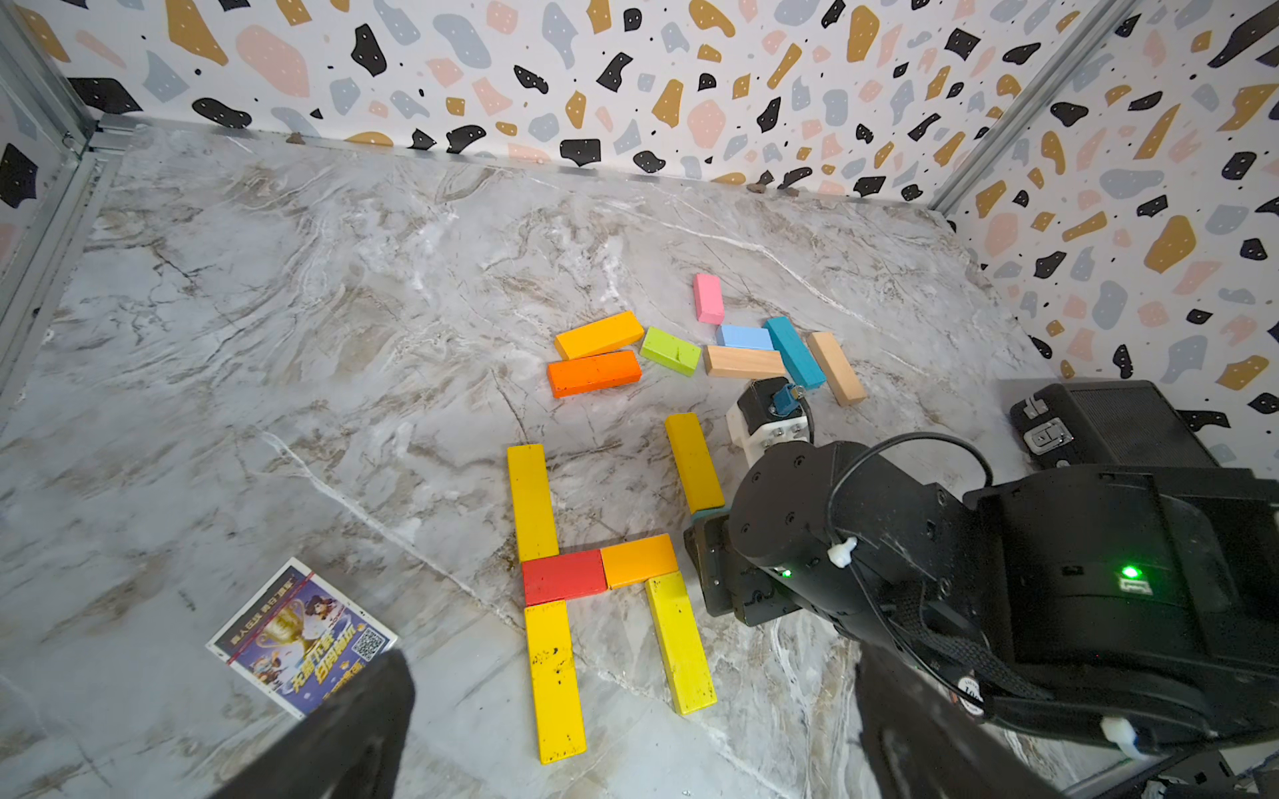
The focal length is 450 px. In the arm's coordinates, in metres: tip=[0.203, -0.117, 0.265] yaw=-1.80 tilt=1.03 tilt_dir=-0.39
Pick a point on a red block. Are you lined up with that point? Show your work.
Red block: pixel (564, 575)
Where the gripper would land if lowered straight down: (535, 695)
Gap right in the image ~ 0.013 m
Gap up in the image ~ 0.072 m
Image right, in the arm's axes = (cos(yaw), sin(yaw)) = (cos(-1.80), sin(-1.80)) = (-0.227, -0.974)
Image up, in the arm's axes = (-sin(yaw), cos(yaw)) = (0.974, -0.227)
Move = gap right * image right + gap up * image up = 0.013 * (-0.227, -0.974) + 0.072 * (0.974, -0.227) = (0.067, -0.029) m
New position = tip + move = (0.203, -0.117) + (0.067, -0.029) = (0.270, -0.146) m
Length of the move = sqrt(0.067**2 + (-0.029)**2) = 0.073 m
Lined up (within 0.02 m)? 0.073 >= 0.02, so no
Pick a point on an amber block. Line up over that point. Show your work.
Amber block: pixel (639, 560)
Where the gripper would land if lowered straight down: (535, 695)
Gap right in the image ~ 0.071 m
Gap up in the image ~ 0.086 m
Image right, in the arm's axes = (cos(yaw), sin(yaw)) = (cos(-1.80), sin(-1.80)) = (-0.227, -0.974)
Image up, in the arm's axes = (-sin(yaw), cos(yaw)) = (0.974, -0.227)
Move = gap right * image right + gap up * image up = 0.071 * (-0.227, -0.974) + 0.086 * (0.974, -0.227) = (0.068, -0.089) m
New position = tip + move = (0.203, -0.117) + (0.068, -0.089) = (0.271, -0.206) m
Length of the move = sqrt(0.068**2 + (-0.089)**2) = 0.112 m
Lined up already (within 0.02 m)? 0.112 >= 0.02, so no
